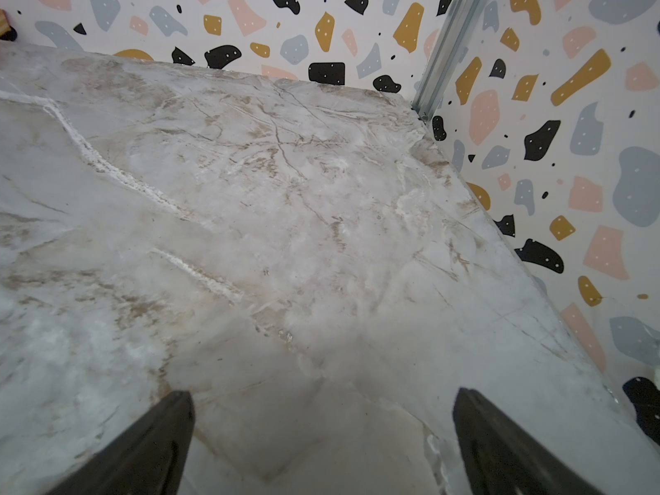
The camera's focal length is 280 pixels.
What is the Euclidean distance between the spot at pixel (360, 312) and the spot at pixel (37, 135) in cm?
29.3 centimetres
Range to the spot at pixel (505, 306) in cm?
22.1 centimetres
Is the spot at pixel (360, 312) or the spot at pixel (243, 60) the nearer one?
the spot at pixel (360, 312)
